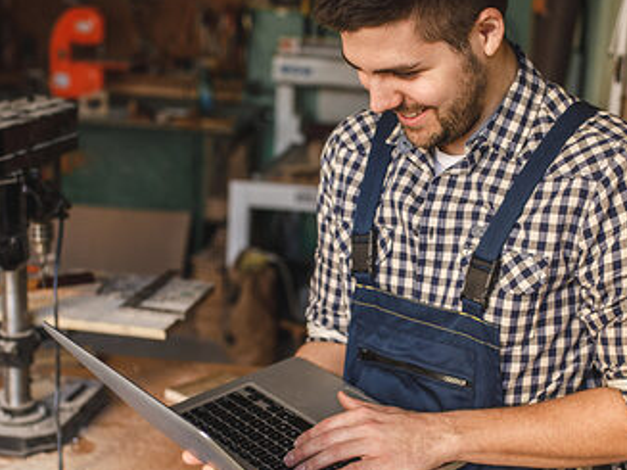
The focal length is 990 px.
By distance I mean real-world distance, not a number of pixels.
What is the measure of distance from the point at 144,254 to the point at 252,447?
7.58 ft

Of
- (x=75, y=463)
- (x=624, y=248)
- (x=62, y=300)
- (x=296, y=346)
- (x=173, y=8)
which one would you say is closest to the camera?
(x=624, y=248)

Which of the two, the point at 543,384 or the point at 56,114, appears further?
the point at 56,114

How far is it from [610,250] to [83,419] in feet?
4.01

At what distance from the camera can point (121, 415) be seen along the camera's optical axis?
82.3 inches

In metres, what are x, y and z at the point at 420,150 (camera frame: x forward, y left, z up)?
(1.44, -0.16, 0.12)

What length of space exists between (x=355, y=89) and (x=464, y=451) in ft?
14.1

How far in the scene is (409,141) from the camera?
143 cm

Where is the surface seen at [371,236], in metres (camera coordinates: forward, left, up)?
(1.43, -0.08, 0.00)

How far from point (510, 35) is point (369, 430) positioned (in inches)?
24.3

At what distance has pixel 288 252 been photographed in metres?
5.42

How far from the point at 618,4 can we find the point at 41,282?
1.93 meters

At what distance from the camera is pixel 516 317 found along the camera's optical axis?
4.32 ft

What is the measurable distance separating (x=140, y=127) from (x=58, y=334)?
4592mm

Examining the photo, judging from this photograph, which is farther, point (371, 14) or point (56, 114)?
point (56, 114)

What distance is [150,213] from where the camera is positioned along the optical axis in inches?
145

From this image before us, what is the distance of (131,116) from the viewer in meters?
5.64

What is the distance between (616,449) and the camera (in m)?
1.23

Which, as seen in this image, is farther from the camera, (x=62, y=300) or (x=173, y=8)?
(x=173, y=8)

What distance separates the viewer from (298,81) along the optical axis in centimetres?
509

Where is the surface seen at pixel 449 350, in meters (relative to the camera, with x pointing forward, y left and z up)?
(1.35, -0.19, -0.16)

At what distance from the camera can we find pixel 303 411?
148cm

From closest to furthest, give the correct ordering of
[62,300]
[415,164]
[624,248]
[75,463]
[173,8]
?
[624,248] < [415,164] < [75,463] < [62,300] < [173,8]
